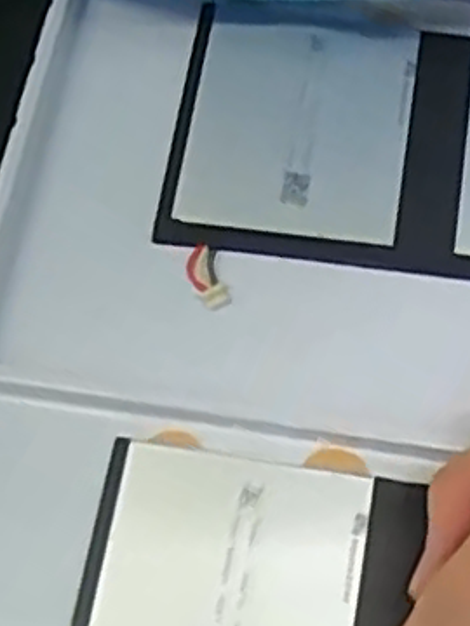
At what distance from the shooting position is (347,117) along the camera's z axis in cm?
34.6

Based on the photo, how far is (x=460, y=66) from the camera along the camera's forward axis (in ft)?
1.146

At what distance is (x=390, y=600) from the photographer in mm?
290

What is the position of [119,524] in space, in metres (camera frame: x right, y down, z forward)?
(-0.033, 0.062, 0.306)

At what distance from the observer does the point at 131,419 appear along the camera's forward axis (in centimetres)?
31.7

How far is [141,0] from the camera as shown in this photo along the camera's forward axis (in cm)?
37.0

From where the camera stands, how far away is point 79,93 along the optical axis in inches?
14.17

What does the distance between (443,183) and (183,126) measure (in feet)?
0.294

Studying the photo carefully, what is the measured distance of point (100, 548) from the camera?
30.3cm

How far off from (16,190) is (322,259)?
10.1 centimetres

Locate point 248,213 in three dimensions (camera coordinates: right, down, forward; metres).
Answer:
(0.005, -0.033, 0.337)

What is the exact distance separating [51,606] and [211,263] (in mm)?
114

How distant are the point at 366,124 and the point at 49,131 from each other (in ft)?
0.348

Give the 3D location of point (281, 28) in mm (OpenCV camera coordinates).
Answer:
(16, -100, 360)

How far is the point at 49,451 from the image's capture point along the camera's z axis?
0.313 metres

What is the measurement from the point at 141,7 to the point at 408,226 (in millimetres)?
125

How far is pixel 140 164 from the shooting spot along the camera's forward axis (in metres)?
0.350
